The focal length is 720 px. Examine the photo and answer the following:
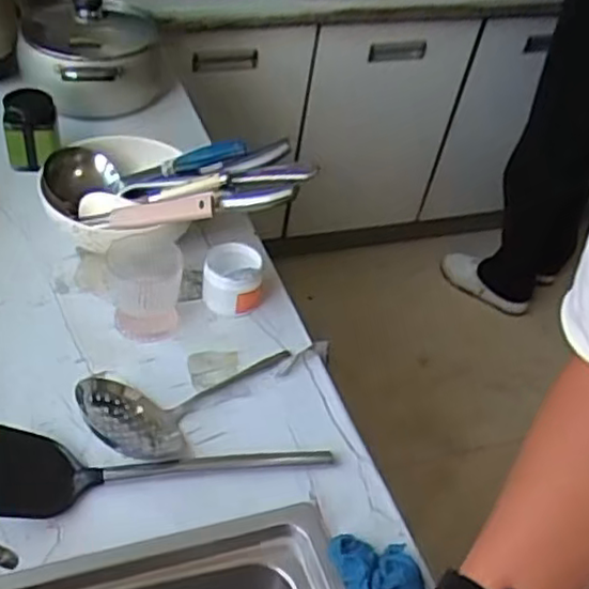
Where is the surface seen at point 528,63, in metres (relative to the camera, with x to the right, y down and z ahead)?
(0.603, -0.593, 1.990)

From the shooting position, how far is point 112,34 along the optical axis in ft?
4.225

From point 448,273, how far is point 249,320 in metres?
1.334

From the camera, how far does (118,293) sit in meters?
0.778

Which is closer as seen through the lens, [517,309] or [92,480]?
[92,480]

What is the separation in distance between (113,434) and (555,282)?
168.6 centimetres

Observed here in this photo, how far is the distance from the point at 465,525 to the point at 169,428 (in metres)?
1.118

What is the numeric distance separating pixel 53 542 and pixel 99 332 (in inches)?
10.35

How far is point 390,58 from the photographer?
1.688m

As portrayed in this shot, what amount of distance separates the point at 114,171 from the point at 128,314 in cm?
22.4

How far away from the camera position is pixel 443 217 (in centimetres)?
217.2

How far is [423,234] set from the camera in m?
2.151

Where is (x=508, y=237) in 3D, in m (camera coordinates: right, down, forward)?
(0.581, -0.149, 2.039)

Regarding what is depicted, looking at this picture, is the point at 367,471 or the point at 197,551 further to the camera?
the point at 367,471

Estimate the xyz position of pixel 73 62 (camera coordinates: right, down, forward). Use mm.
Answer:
(-334, -346, 1102)

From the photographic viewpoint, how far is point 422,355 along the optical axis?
75.05 inches

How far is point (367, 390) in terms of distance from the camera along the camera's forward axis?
1.835m

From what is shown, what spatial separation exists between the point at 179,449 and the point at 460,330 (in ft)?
4.636

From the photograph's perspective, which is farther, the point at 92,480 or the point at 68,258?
the point at 68,258

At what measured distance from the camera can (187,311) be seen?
863 mm

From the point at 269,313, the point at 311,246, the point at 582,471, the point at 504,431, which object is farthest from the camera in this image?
the point at 311,246

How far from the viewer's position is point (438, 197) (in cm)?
208.3

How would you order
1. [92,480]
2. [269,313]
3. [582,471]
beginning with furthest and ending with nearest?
[269,313], [92,480], [582,471]
